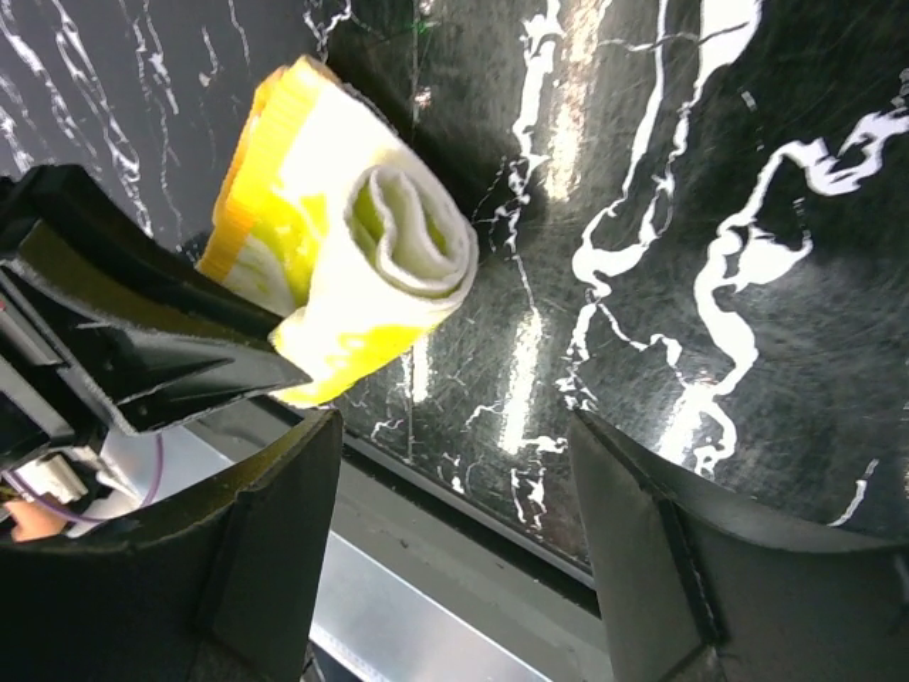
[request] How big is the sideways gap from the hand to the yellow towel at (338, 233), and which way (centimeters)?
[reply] Around 3.6 centimeters left.
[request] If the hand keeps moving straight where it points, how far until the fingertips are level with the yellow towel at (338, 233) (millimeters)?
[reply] The yellow towel at (338, 233) is 56 millimeters ahead.
